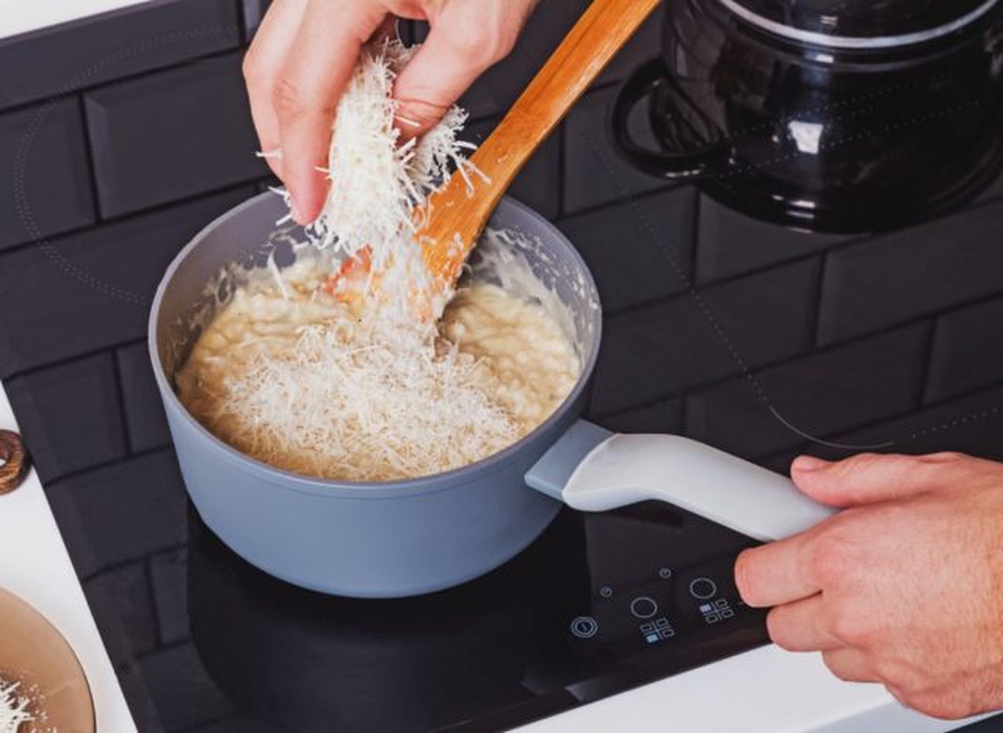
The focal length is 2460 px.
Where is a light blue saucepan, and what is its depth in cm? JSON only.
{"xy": [450, 500], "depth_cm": 98.0}
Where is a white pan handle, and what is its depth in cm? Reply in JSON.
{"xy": [671, 481], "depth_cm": 98.2}
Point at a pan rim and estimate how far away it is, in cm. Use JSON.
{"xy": [370, 486], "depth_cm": 96.2}
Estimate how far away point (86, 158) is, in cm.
121.1
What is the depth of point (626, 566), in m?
1.050
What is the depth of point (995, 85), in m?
1.238
